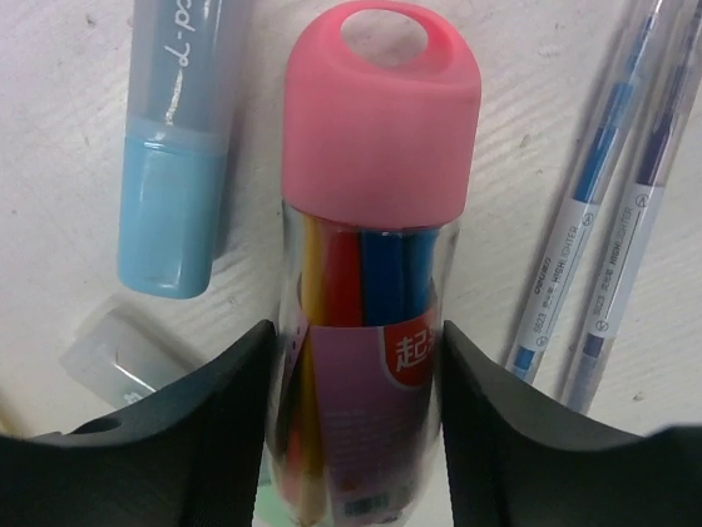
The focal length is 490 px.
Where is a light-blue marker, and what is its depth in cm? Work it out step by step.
Location: (178, 134)
Opposite edges: (126, 127), (231, 135)
Apparent span = √((231 - 126)² + (135 - 127)²) = 105 px
True span ≈ 2.3 cm
Distance from the camera = focal length · true span / apparent span = 490 · 2.3 / 105 = 10.7 cm
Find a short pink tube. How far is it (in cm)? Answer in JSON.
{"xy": [372, 221], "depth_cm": 9.8}
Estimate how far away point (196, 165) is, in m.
0.114
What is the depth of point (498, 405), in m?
0.085
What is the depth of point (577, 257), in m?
0.145
